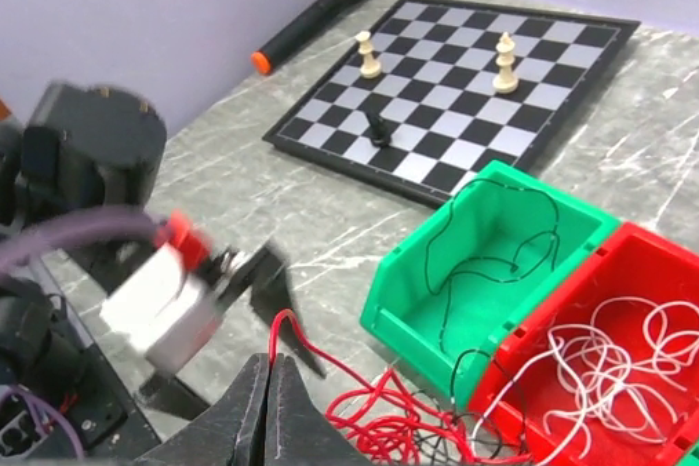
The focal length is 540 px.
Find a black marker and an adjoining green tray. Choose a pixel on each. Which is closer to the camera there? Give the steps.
Black marker: pixel (298, 39), depth ≈ 80.2 cm
Adjoining green tray: pixel (506, 218), depth ≈ 49.3 cm
Compare the depths: 49.3 < 80.2
Closer to the camera: adjoining green tray
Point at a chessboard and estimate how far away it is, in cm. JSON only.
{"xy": [451, 123], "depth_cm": 59.6}
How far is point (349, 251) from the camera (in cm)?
57.1
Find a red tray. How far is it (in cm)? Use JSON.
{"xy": [637, 264], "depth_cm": 40.2}
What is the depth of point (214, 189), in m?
0.699
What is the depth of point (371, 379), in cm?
48.3
